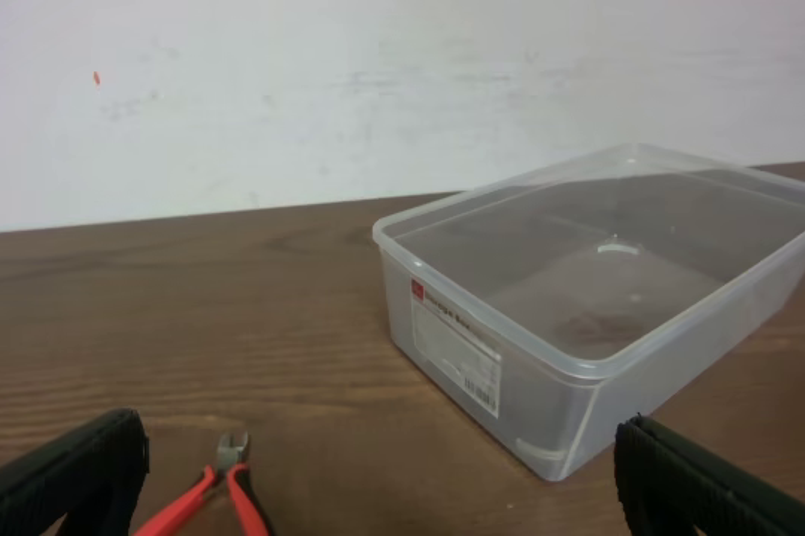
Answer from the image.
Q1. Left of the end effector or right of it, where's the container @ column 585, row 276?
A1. Right

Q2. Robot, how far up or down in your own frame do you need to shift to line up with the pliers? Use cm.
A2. Down: 15.1 cm

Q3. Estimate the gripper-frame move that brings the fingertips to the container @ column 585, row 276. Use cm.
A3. Right: 18.9 cm / down: 13.2 cm / forward: 33.1 cm

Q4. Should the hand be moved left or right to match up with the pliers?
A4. Left

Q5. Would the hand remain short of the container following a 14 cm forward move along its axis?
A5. Yep

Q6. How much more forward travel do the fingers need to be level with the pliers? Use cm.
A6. 12.6 cm

